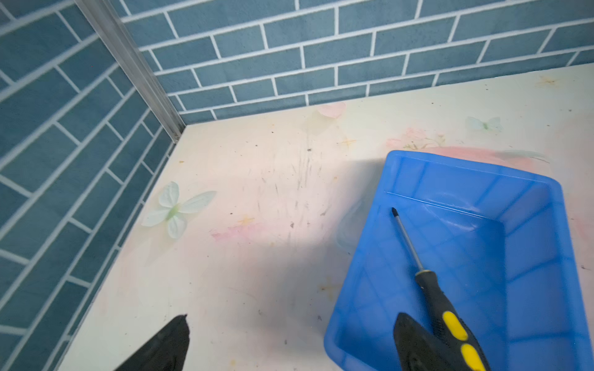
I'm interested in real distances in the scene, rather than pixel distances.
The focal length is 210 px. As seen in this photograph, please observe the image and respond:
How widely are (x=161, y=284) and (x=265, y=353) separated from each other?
0.15 metres

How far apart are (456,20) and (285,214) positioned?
1.304ft

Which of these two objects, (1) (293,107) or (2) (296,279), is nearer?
(2) (296,279)

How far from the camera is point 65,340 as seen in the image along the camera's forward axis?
27.1 centimetres

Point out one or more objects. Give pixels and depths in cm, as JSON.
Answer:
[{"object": "screwdriver", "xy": [430, 289], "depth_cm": 18.1}, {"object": "bin", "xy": [466, 180], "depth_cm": 20.7}]

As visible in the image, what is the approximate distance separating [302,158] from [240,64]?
0.23 m

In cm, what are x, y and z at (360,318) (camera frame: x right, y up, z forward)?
(6.4, -10.5, 19.1)

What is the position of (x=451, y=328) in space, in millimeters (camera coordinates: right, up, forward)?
(122, -93, 157)

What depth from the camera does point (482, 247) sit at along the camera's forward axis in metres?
0.21

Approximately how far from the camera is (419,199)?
0.25 meters

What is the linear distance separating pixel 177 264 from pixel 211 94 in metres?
0.34

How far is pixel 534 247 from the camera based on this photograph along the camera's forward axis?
0.550 feet

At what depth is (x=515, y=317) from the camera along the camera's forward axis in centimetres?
16.2

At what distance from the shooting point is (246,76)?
16.40 inches

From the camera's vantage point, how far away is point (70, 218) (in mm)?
290

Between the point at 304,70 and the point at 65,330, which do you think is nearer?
the point at 65,330

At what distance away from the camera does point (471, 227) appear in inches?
8.68
